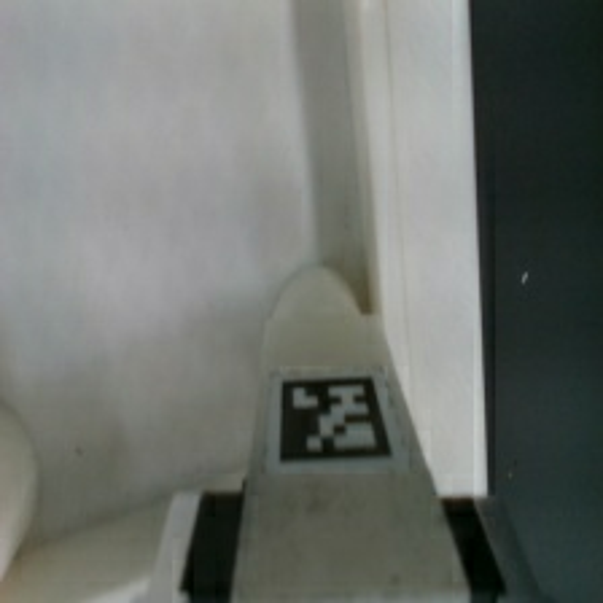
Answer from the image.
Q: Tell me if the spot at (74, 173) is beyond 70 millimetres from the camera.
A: yes
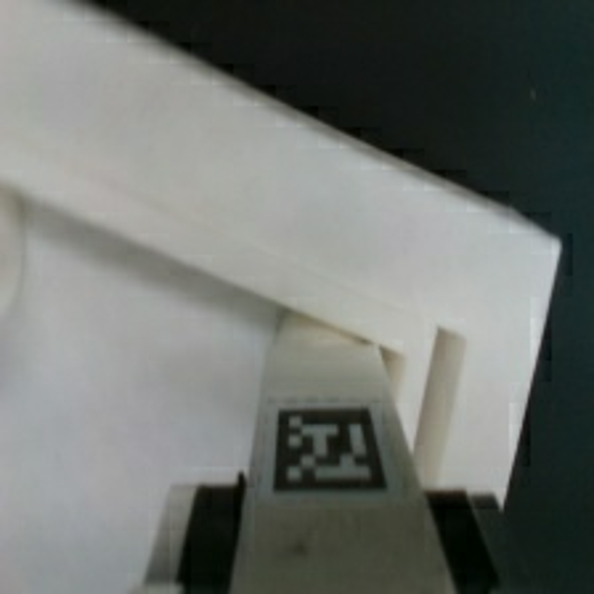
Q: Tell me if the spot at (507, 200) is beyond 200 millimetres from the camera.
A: no
